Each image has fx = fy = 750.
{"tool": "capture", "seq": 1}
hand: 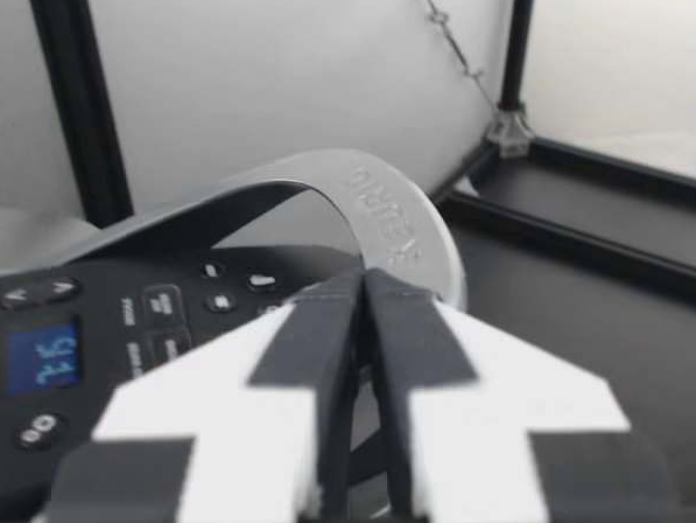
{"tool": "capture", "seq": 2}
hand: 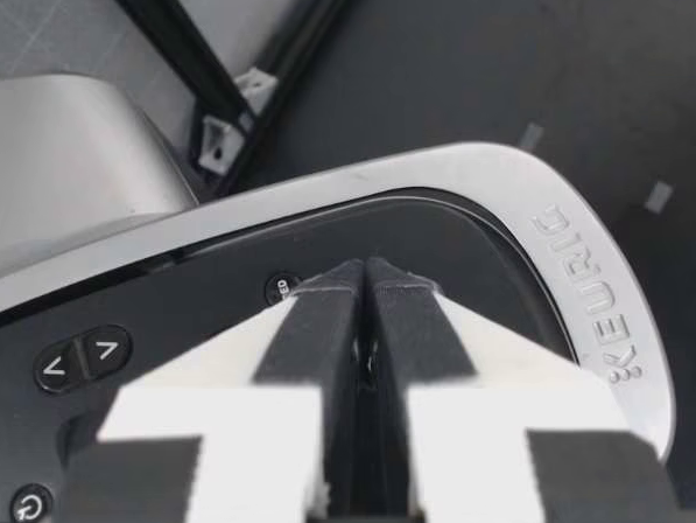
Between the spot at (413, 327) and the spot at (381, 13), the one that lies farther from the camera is the spot at (381, 13).
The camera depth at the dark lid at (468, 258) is 161 millimetres.
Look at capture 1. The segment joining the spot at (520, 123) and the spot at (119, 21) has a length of 413 millimetres.
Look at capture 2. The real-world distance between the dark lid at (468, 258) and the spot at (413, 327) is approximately 75 millimetres.
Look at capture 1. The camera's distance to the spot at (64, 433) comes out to 166 millimetres.
